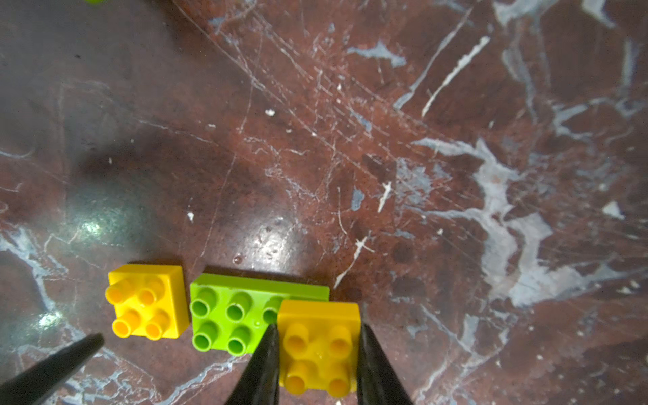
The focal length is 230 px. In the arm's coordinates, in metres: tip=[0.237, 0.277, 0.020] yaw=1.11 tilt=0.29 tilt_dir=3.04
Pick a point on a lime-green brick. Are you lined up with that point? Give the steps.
Lime-green brick: pixel (235, 305)
Going straight down, the gripper lands at: (318, 332)
Error right in the image ≈ -0.038 m
Error up in the image ≈ 0.005 m
Image right, in the arm's axes = (cos(yaw), sin(yaw)) = (cos(1.11), sin(1.11)) = (0.445, 0.896)
Image up, in the arm's axes = (-sin(yaw), cos(yaw)) = (-0.896, 0.445)
Move = error right · image right + error up · image up = -0.038 · (0.445, 0.896) + 0.005 · (-0.896, 0.445) = (-0.021, -0.032) m
Goal = tip + move = (0.237, 0.277) + (-0.021, -0.032) = (0.216, 0.245) m
Length of the move = √((-0.021)² + (-0.032)²) = 0.038 m
Lined up (within 0.02 m)? 0.038 ≥ 0.02, so no
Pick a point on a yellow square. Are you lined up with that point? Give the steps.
Yellow square: pixel (145, 293)
Going straight down, the gripper lands at: (318, 332)
Error right in the image ≈ -0.080 m
Error up in the image ≈ 0.010 m
Image right, in the arm's axes = (cos(yaw), sin(yaw)) = (cos(1.11), sin(1.11)) = (0.445, 0.896)
Image up, in the arm's axes = (-sin(yaw), cos(yaw)) = (-0.896, 0.445)
Move = error right · image right + error up · image up = -0.080 · (0.445, 0.896) + 0.010 · (-0.896, 0.445) = (-0.045, -0.067) m
Goal = tip + move = (0.237, 0.277) + (-0.045, -0.067) = (0.192, 0.210) m
Length of the move = √((-0.045)² + (-0.067)²) = 0.081 m
Lined up (within 0.02 m)? 0.081 ≥ 0.02, so no
